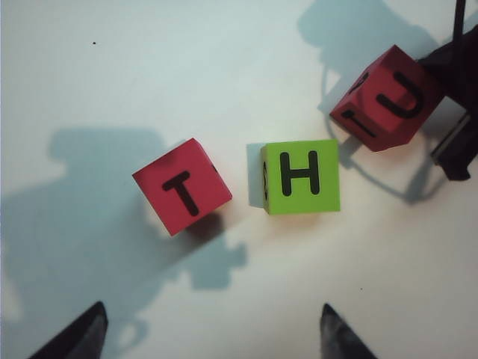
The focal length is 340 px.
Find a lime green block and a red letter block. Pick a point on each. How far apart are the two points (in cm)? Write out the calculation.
Lime green block: at (301, 170), depth ≈ 23.7 cm
Red letter block: at (393, 96), depth ≈ 23.9 cm
Gap in the image plane ≈ 8.3 cm
Depth gap = 23.9 − 23.7 = 0.2 cm
Straight-line distance = √(gap in the image plane² + depth gap²) = √(8.3² + 0.2²) = 8.3 cm
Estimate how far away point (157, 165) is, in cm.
23.4
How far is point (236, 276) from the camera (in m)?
0.286
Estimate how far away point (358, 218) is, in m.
0.289
